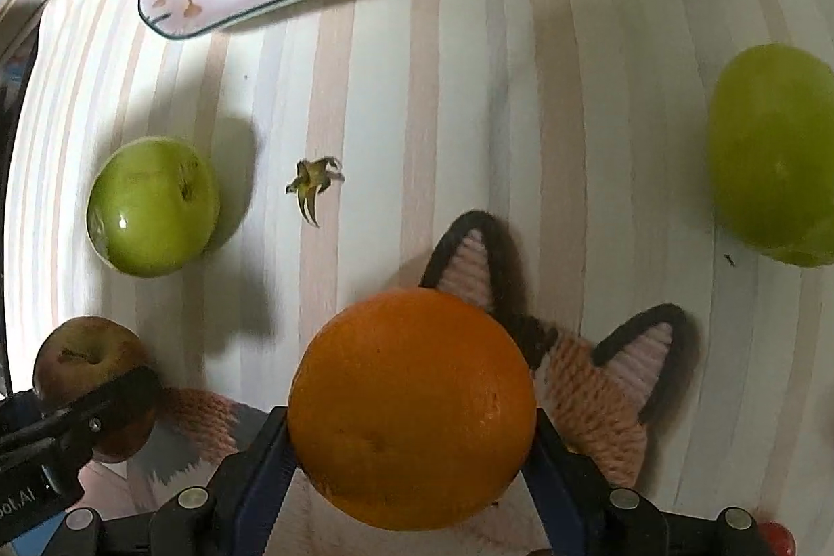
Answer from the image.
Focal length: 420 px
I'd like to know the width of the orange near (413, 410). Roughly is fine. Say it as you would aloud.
Fifty-eight millimetres.
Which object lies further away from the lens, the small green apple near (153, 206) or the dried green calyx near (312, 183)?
The dried green calyx.
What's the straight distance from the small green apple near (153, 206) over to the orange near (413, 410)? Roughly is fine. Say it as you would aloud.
One hundred six millimetres.
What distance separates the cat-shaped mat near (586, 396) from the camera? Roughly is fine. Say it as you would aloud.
One hundred twenty millimetres.
